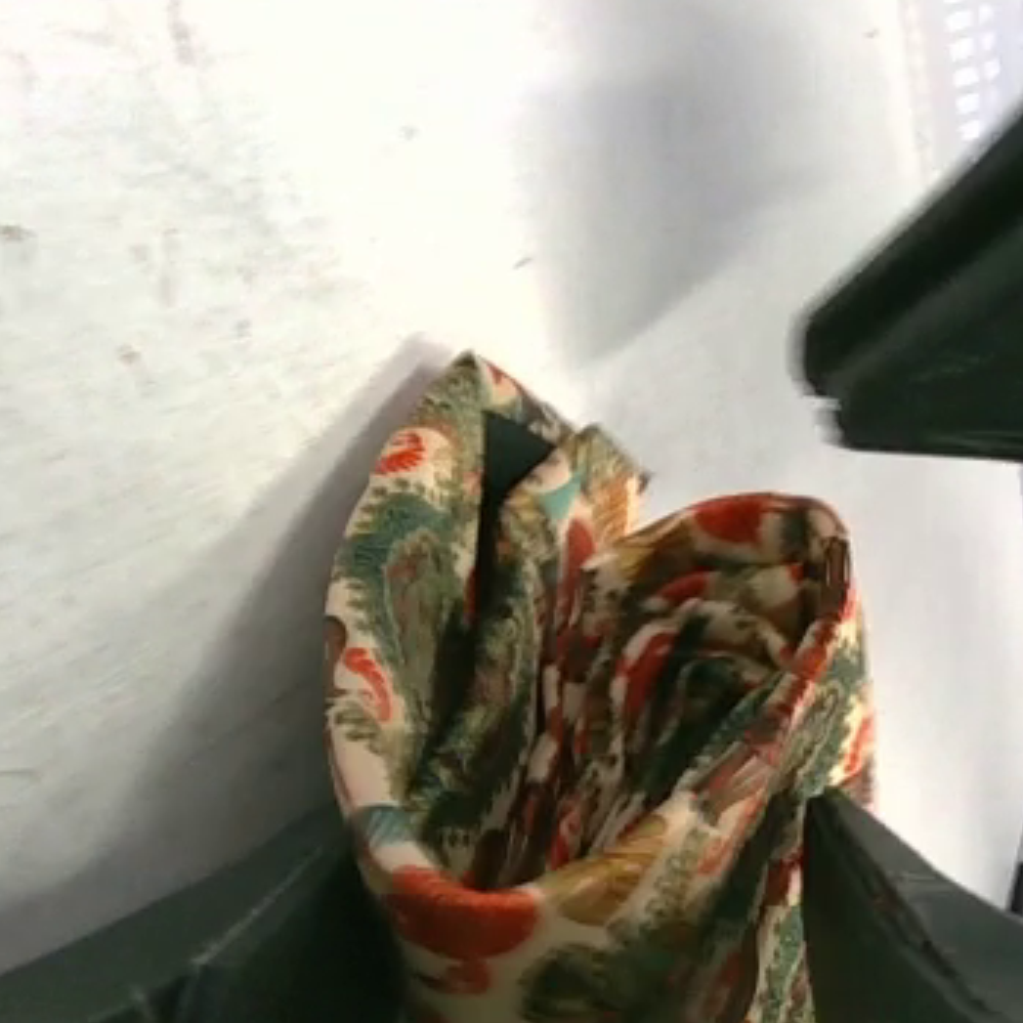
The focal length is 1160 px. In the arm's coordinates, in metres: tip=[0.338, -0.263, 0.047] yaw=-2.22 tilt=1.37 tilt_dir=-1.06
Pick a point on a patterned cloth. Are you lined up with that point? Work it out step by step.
Patterned cloth: pixel (587, 716)
Where the gripper would land if lowered straight down: (606, 805)
Gap right in the picture ≈ 0.006 m
Gap up in the picture ≈ 0.014 m
Picture right, in the arm's axes = (cos(yaw), sin(yaw)) = (cos(-2.22), sin(-2.22)) = (-0.605, -0.797)
Picture up, in the arm's axes = (-sin(yaw), cos(yaw)) = (0.797, -0.605)
Move = gap right × picture right + gap up × picture up = 0.006 × (-0.605, -0.797) + 0.014 × (0.797, -0.605) = (0.008, -0.013) m
Goal = tip + move = (0.338, -0.263) + (0.008, -0.013) = (0.346, -0.276) m
Distance to move = √(0.008² + (-0.013)²) = 0.015 m
Lined up (within 0.02 m)? 0.015 < 0.02, so yes
